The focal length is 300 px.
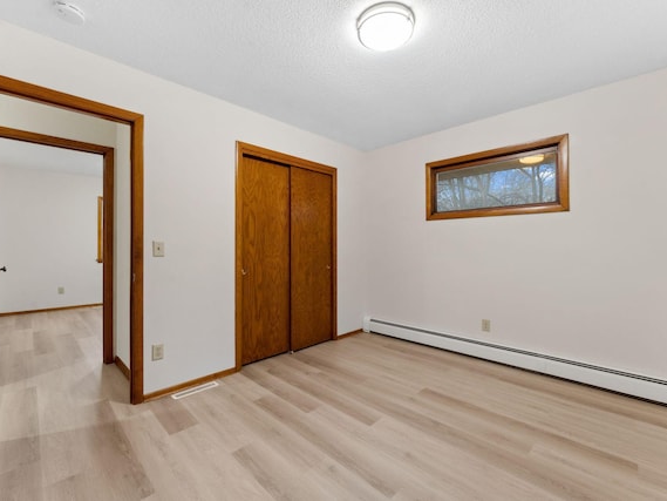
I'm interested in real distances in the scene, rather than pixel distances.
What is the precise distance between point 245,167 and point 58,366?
2.50m

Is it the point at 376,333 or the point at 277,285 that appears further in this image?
the point at 376,333

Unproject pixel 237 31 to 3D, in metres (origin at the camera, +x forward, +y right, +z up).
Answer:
(1.75, -0.55, 1.26)

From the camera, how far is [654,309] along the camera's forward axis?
6.94 ft

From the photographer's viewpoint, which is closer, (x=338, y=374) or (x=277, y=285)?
(x=338, y=374)

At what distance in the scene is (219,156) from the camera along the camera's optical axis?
2.56 m

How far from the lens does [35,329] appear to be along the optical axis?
4081mm

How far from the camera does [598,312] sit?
2326 millimetres

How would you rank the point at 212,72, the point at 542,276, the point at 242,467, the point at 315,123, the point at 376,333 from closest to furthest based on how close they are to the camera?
1. the point at 242,467
2. the point at 212,72
3. the point at 542,276
4. the point at 315,123
5. the point at 376,333

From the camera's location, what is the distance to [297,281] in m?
3.24

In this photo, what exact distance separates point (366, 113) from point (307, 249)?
4.90ft

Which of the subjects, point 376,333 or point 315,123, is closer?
point 315,123

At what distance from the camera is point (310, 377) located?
256 cm

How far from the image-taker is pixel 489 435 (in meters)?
1.74

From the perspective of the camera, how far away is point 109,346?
288 centimetres

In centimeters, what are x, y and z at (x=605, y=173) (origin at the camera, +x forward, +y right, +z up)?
(229, 209, 59)

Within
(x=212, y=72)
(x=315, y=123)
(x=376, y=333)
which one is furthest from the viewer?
(x=376, y=333)

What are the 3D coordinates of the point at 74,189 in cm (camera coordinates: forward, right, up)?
(554, -469, 111)

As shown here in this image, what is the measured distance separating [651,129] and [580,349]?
5.57 feet

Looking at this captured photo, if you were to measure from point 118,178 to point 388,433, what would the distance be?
2992mm

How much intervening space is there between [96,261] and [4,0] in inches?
205

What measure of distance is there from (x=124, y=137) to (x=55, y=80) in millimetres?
802

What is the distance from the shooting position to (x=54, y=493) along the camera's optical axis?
1349 millimetres
